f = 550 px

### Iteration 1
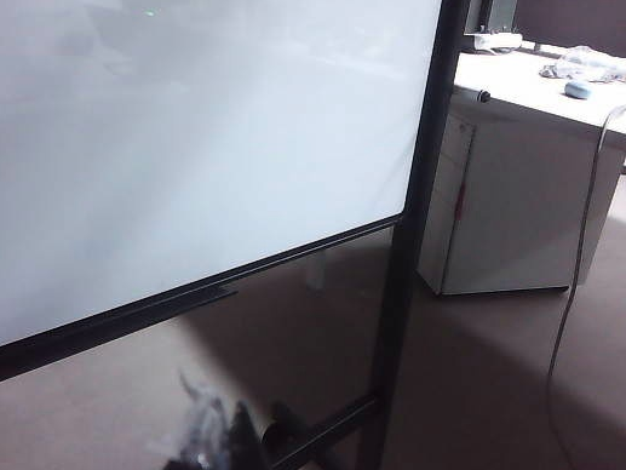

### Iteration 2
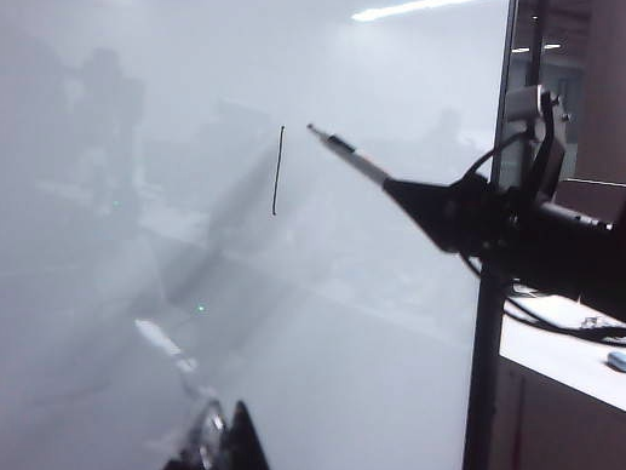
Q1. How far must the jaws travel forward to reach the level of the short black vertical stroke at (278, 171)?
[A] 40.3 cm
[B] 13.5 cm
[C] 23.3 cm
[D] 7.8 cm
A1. A

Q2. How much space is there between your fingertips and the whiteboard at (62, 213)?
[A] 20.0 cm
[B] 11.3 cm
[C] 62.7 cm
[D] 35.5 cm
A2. D

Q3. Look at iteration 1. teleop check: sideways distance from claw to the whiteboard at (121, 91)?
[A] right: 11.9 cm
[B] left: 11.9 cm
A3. B

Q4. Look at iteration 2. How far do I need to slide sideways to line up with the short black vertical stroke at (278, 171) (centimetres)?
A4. Right: 0.5 cm.

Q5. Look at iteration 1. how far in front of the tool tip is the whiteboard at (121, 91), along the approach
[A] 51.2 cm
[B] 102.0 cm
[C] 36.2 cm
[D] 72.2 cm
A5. C

